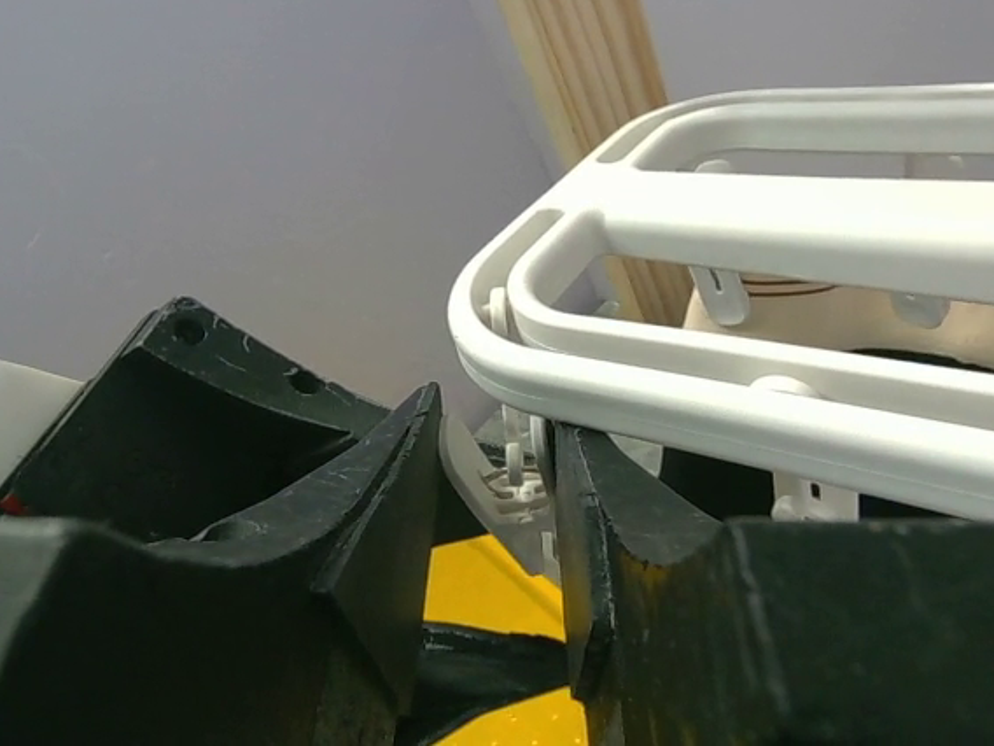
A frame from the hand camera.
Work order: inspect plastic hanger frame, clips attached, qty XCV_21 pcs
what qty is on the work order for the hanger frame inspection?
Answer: XCV_21 pcs
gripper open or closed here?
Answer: It's open, with a clear gap between the two jaws.
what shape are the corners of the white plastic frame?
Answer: They're rounded rather than sharp.
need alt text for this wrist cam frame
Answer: Dark gripper jaws in front of a white plastic frame with small hanging clips, with yellow and black surfaces below.
